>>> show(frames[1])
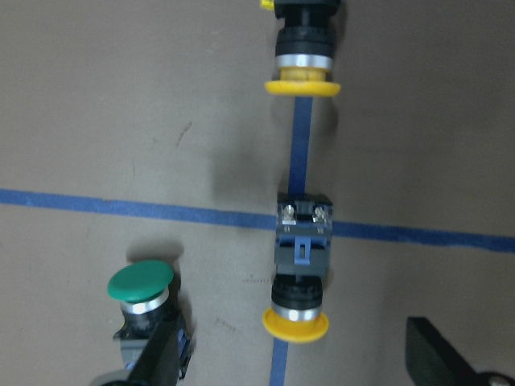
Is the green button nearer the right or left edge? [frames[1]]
Left

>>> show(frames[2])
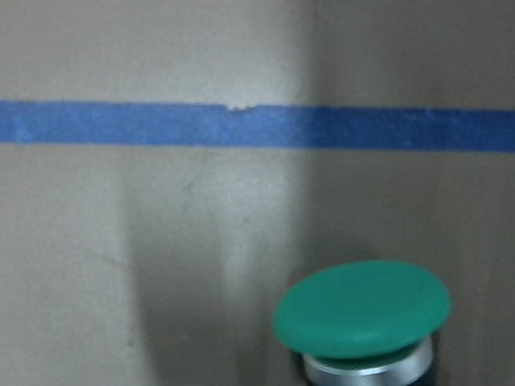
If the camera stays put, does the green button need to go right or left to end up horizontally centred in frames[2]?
Left

